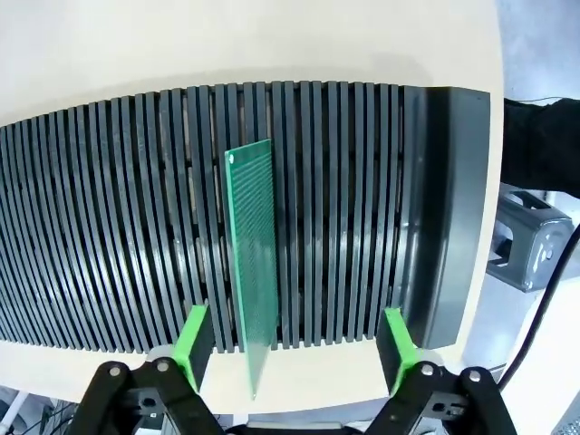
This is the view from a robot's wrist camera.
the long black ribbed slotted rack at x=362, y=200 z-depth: 7.6in.
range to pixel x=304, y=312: 8.5in.
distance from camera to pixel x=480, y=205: 6.9in.
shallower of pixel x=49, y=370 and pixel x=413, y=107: Pixel x=413, y=107.
